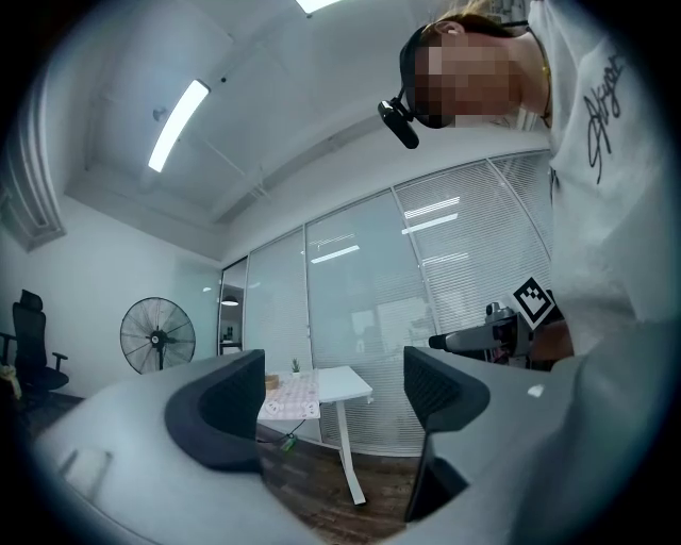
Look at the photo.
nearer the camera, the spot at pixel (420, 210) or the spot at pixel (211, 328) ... The spot at pixel (420, 210).
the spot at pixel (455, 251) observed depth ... 3.7 feet.
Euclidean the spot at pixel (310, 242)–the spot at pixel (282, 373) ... 4.4 feet.
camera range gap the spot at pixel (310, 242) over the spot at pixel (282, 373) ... 2.3 feet.
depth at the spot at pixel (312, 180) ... 7.0 feet.
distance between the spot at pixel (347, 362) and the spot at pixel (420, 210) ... 4.9 feet.
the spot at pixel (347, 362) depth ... 4.1 feet.
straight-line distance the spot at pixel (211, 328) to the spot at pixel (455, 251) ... 11.4 feet.
